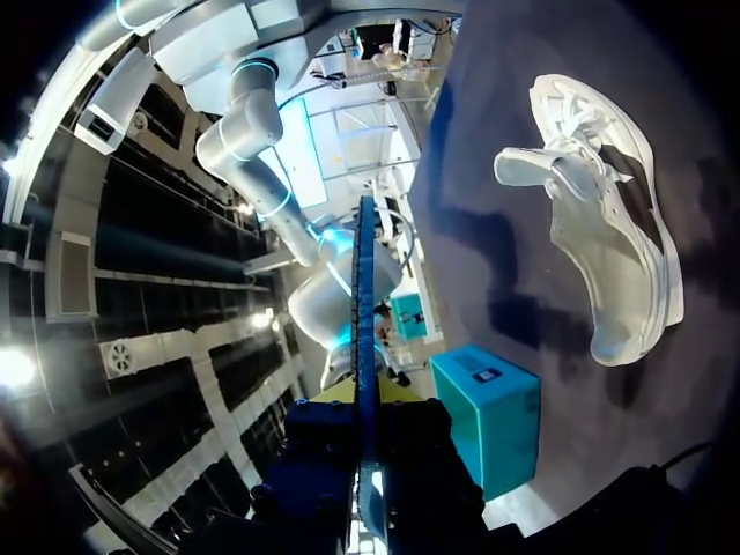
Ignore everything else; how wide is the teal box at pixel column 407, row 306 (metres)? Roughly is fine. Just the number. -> 0.18
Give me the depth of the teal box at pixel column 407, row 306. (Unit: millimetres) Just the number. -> 1601
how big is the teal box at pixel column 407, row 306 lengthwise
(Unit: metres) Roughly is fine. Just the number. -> 0.29
